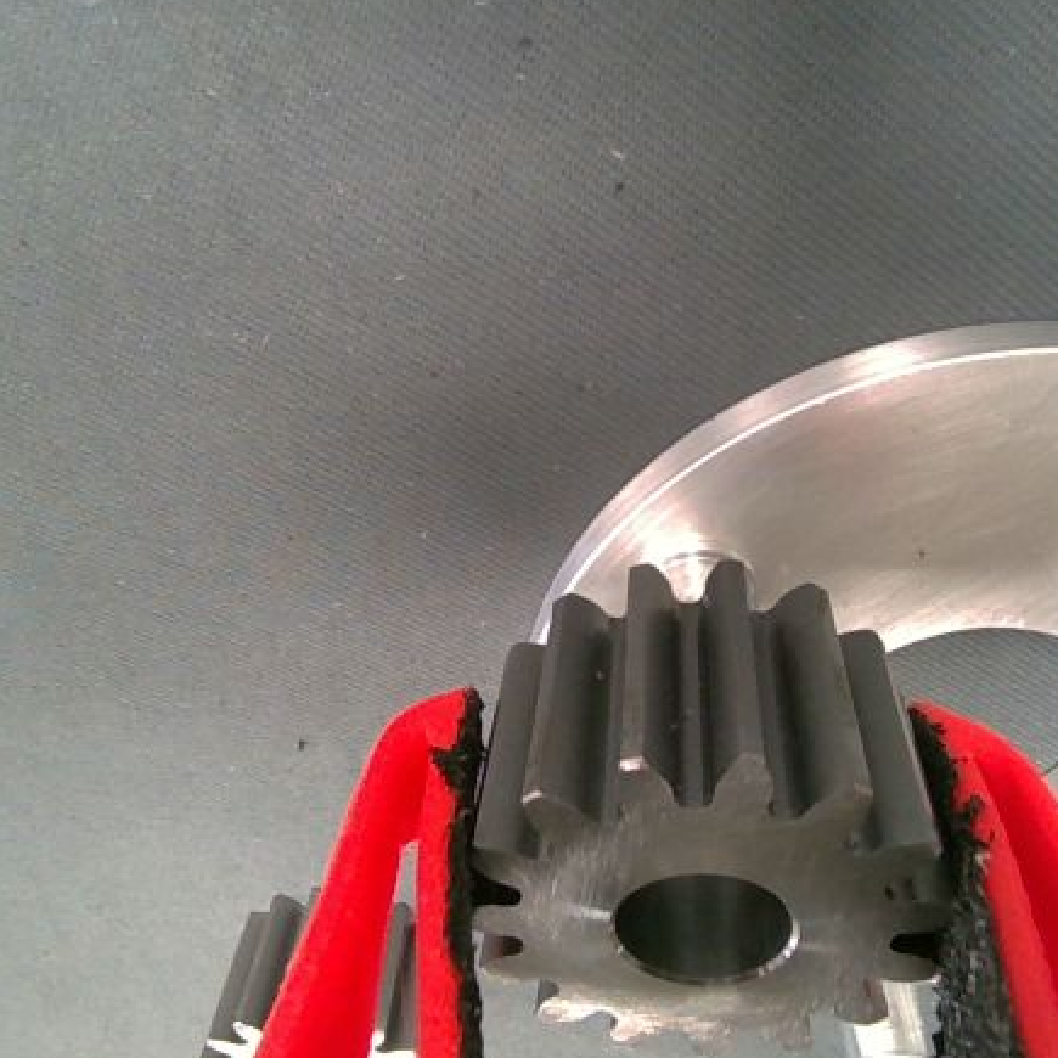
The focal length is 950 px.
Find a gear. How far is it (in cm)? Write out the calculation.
Position in the image: (708, 850)
Edges: (480, 803), (927, 803)
Span in the image = 927 - 480 = 447 px
Physical span: about 3.6 cm
Depth = focal length * physical span / span in the image = 950 * 3.6 / 447 = 7.7 cm
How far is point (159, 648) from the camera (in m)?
0.143
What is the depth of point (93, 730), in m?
0.153
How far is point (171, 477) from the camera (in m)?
0.126
